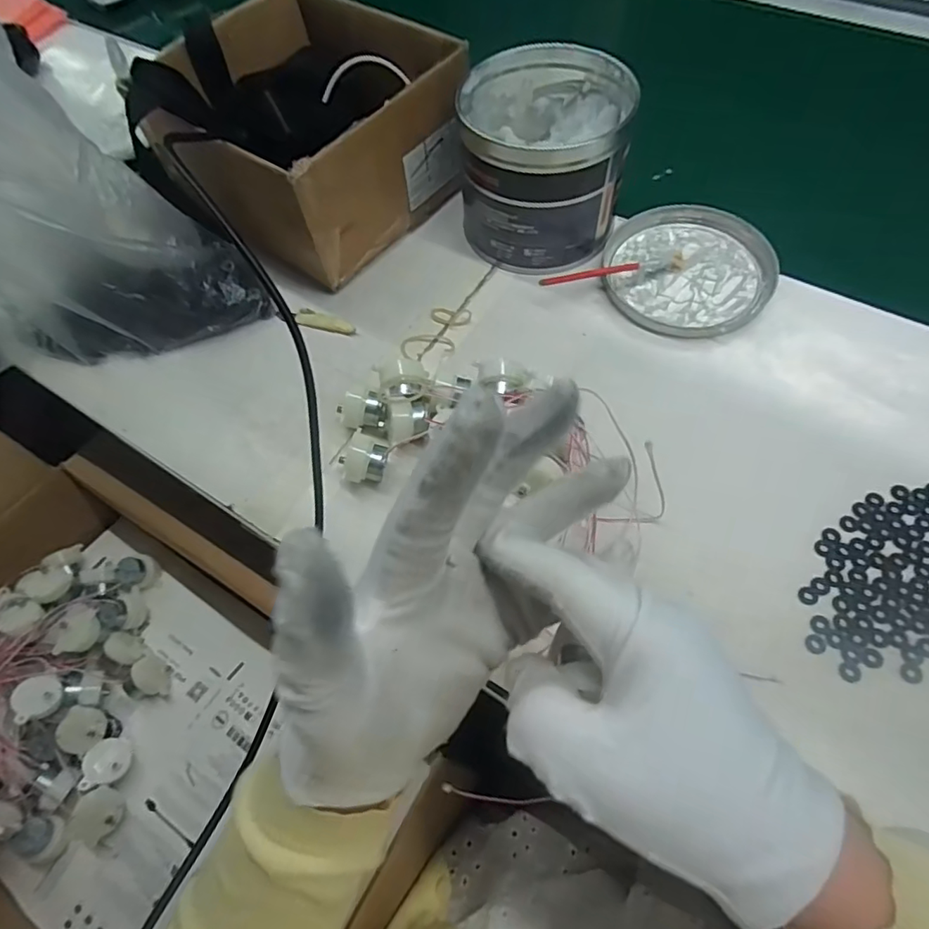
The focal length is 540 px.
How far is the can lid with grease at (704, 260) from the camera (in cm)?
43.5
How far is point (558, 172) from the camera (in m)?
0.372
